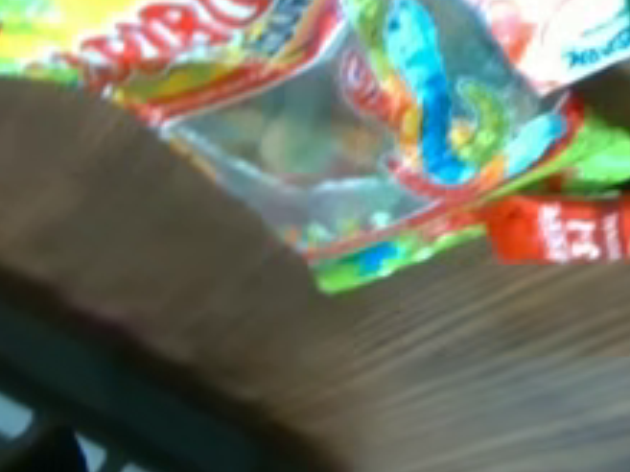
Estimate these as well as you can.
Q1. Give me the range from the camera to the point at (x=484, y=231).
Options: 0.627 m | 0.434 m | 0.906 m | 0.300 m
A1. 0.300 m

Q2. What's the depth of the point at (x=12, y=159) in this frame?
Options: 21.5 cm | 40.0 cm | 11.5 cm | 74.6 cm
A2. 40.0 cm

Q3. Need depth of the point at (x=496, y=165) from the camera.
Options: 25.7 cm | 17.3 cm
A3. 25.7 cm

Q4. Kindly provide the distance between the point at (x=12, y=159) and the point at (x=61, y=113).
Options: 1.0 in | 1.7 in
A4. 1.7 in

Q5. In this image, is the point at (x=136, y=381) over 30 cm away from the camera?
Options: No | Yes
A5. Yes

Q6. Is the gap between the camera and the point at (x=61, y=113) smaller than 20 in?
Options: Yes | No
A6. Yes

